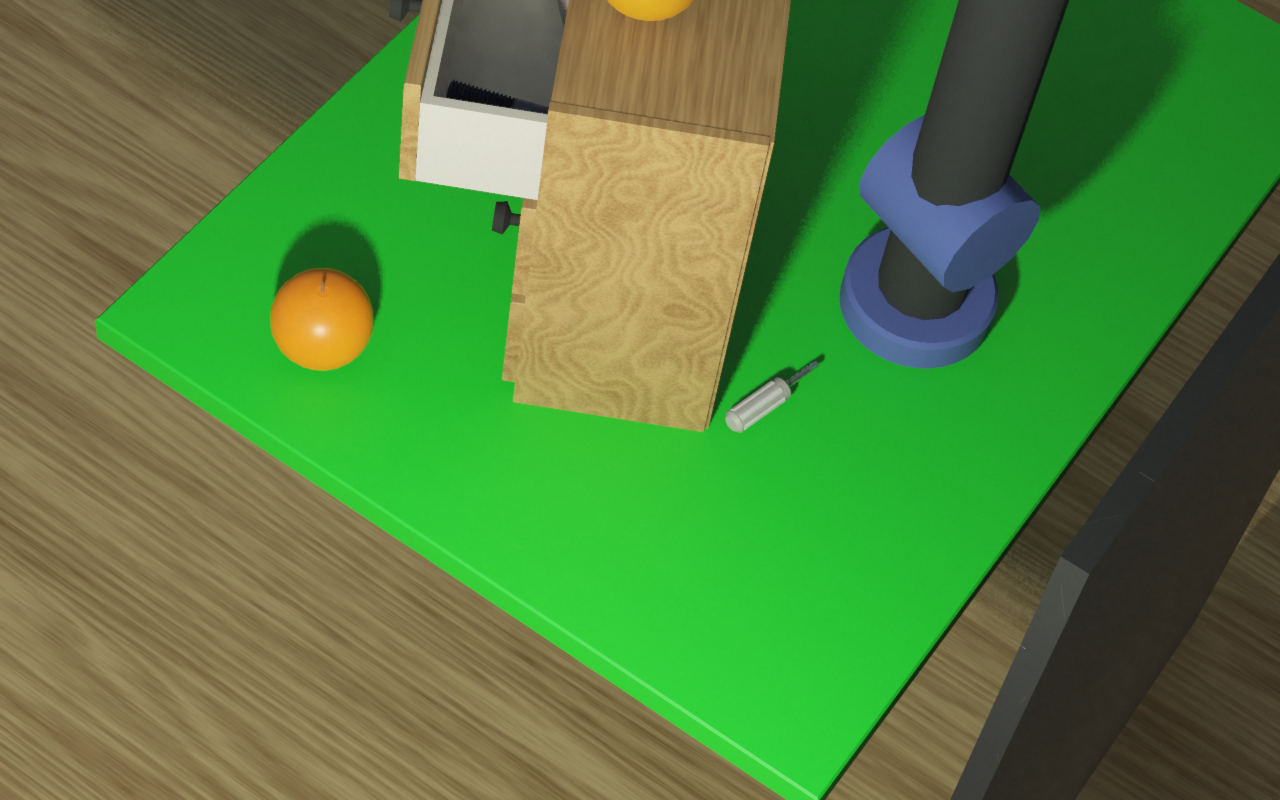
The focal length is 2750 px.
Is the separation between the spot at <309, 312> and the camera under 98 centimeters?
no

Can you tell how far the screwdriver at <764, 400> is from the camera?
223 centimeters

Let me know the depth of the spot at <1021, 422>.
227 centimeters

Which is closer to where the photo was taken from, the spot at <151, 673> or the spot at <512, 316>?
the spot at <512, 316>

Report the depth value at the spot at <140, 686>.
308 centimeters

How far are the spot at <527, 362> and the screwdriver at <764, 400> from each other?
20 centimeters

